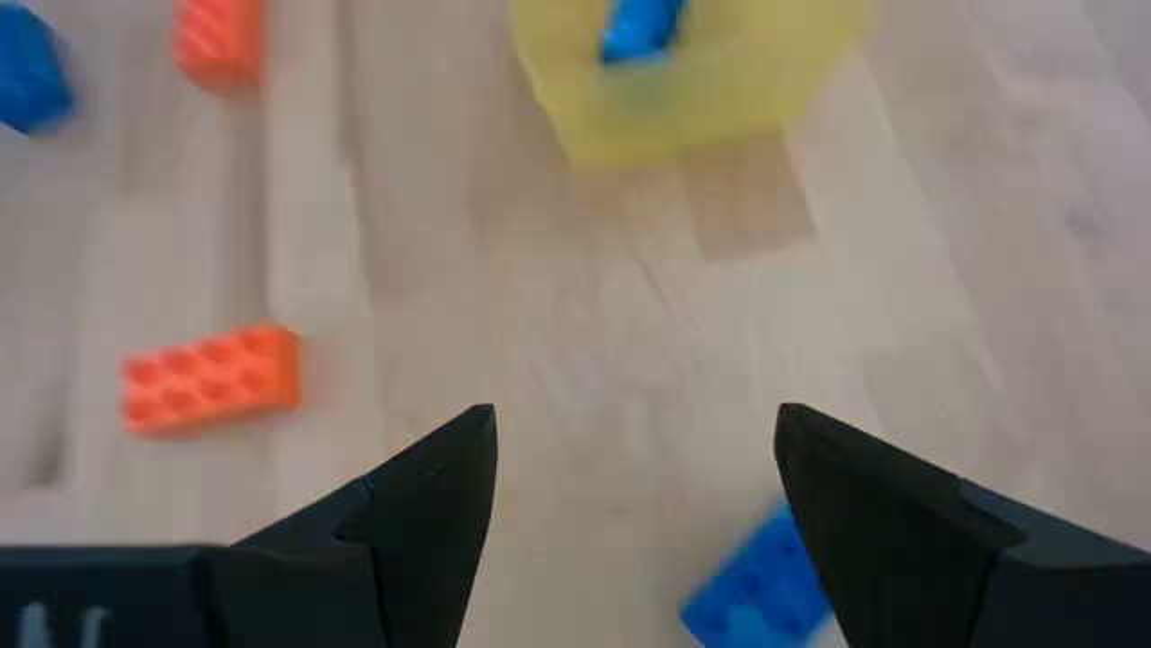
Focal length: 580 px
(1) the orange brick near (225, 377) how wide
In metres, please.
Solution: 0.032 metres
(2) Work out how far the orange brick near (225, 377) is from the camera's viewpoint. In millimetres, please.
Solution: 220 millimetres
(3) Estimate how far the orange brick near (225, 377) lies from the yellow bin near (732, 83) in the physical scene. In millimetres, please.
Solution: 218 millimetres
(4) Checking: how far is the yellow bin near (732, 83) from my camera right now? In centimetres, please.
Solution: 20.9 centimetres
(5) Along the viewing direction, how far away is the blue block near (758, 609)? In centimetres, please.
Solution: 17.9 centimetres
